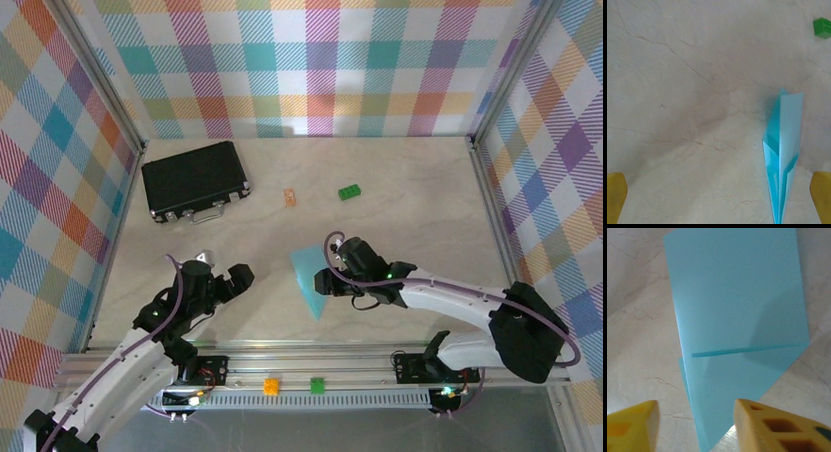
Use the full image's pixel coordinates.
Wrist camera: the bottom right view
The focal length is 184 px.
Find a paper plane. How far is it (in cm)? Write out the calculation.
Position in the image: (737, 307)
Opposite edges: (680, 341), (807, 325)
Span in the image = √((807 - 680)² + (341 - 325)²) = 128 px
True span ≈ 9.7 cm
Distance from the camera = focal length × true span / span in the image = 184 × 9.7 / 128 = 13.9 cm
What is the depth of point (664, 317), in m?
0.20
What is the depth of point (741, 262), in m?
0.14
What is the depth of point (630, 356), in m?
0.23
